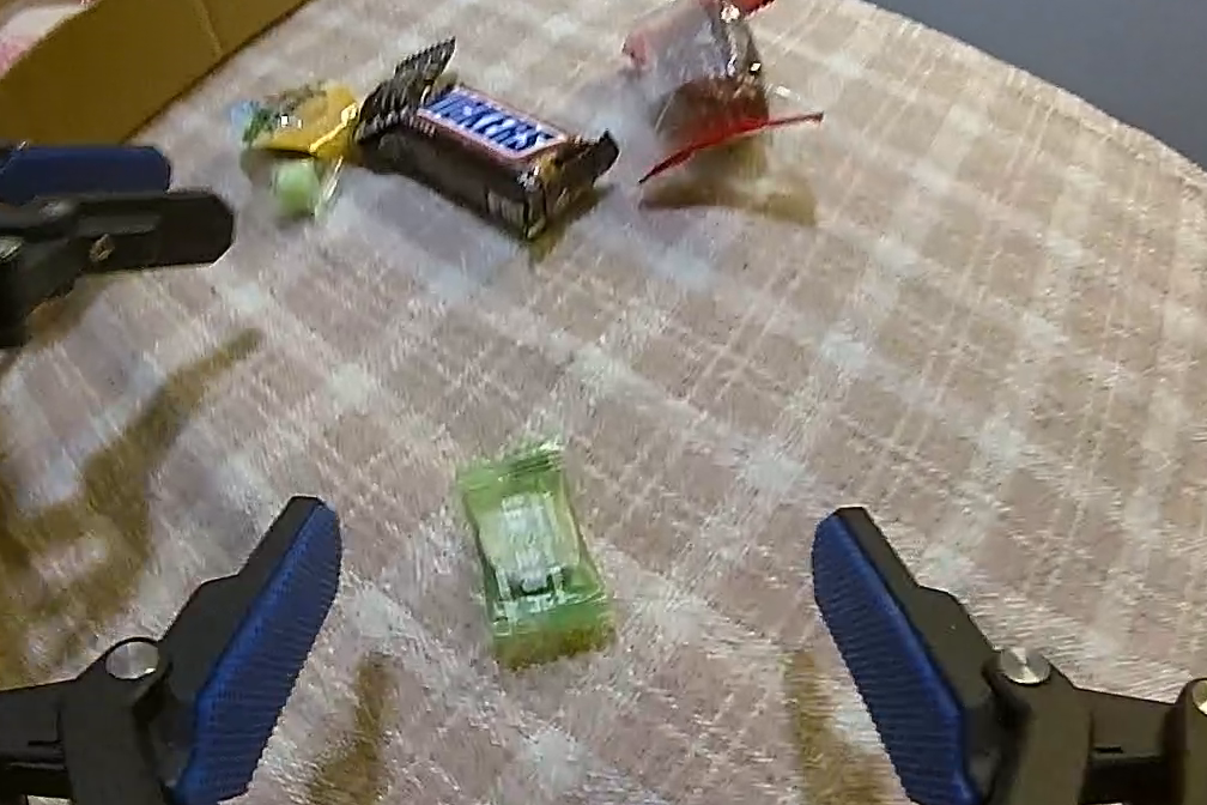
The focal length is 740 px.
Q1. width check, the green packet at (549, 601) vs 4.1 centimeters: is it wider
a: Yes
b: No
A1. b

